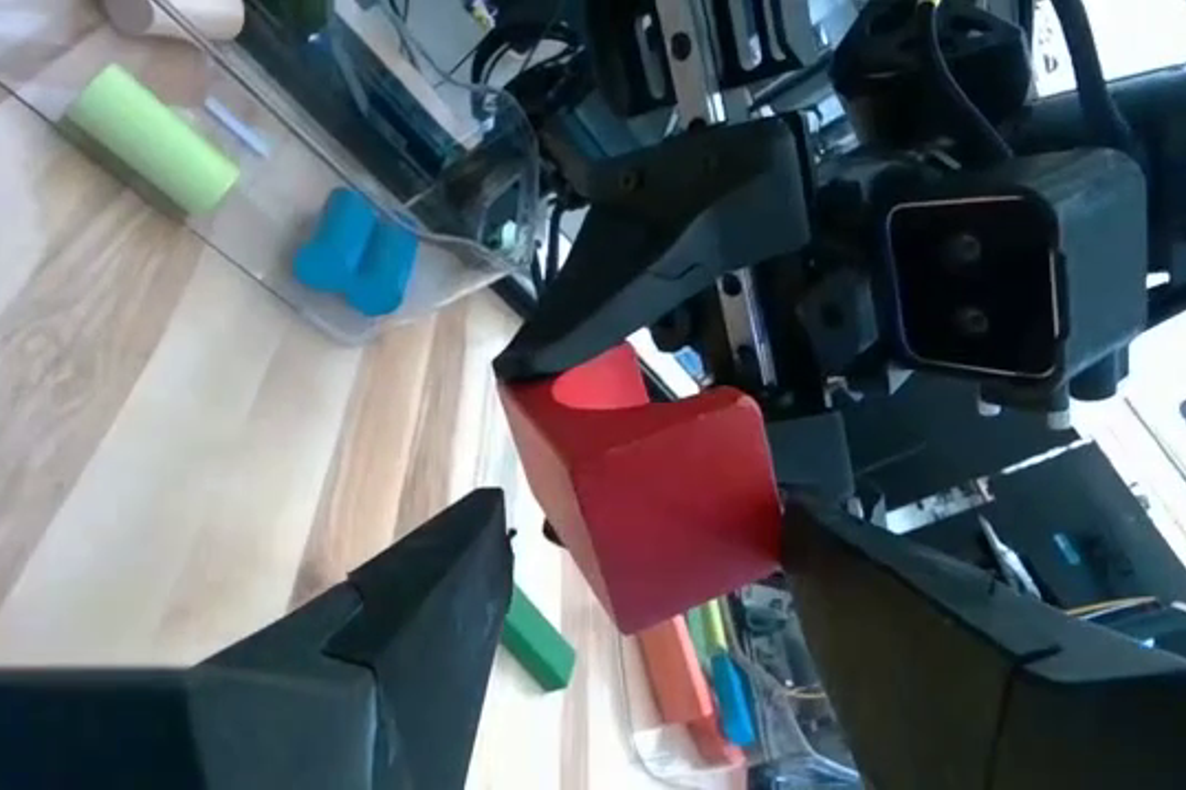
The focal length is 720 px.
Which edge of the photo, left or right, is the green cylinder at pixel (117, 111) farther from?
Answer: Right.
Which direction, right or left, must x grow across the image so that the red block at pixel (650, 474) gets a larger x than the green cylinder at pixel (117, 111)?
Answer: Right.
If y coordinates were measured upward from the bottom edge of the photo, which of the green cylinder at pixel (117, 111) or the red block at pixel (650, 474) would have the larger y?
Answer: The green cylinder.
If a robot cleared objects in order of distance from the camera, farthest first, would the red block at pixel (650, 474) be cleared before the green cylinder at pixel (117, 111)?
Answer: No.
